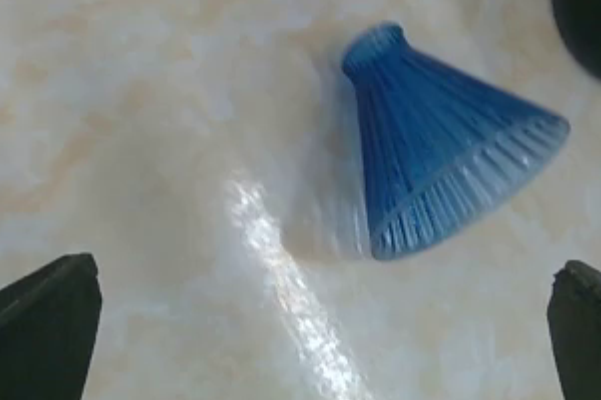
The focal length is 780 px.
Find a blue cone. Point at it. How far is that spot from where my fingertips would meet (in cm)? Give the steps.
Where the fingertips would meet: at (318, 282), depth ≈ 14.9 cm
Blue cone: at (452, 145), depth ≈ 28.8 cm
Forward = object depth − fingertip depth = 28.8 − 14.9 = 13.9 cm
Right of the fingertips ≈ 5.0 cm
Down from the fingertips ≈ -3.3 cm
Total distance = √(forward² + right² + down²) = √(13.9² + 5.0² + (-3.3)²) = 15.1 cm
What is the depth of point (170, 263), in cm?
30.8
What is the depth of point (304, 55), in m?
0.35
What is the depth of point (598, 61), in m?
0.40
